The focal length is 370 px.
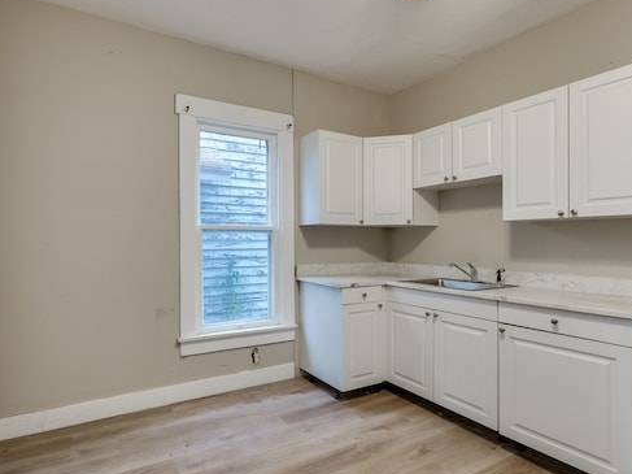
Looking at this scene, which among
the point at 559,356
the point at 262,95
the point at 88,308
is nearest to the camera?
the point at 559,356

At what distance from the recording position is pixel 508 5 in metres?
2.55

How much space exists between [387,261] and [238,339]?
1.79 meters

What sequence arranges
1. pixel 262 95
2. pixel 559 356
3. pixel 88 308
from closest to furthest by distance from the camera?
pixel 559 356
pixel 88 308
pixel 262 95

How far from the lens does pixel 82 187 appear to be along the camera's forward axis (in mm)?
2439

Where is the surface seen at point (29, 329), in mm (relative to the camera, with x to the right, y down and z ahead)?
(-1853, 594, 2259)

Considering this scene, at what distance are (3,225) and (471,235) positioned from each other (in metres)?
3.42

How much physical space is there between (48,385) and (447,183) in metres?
3.25

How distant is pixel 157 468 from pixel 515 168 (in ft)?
9.40

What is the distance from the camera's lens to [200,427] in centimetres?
243

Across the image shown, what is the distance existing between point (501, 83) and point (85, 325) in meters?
3.60

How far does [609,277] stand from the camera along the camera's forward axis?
2434mm

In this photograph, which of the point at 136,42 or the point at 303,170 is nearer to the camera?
the point at 136,42

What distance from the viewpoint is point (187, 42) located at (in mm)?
2869

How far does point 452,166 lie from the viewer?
3036 millimetres

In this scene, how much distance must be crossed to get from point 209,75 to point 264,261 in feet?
5.32

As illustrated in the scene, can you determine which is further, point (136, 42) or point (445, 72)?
point (445, 72)

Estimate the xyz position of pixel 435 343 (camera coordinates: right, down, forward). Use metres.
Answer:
(0.84, 0.76, 2.74)

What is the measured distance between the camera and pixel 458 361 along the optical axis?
102 inches

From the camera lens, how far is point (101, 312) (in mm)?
2505

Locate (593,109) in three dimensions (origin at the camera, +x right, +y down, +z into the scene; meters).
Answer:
(1.56, -0.72, 2.23)

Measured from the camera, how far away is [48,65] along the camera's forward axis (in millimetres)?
2332
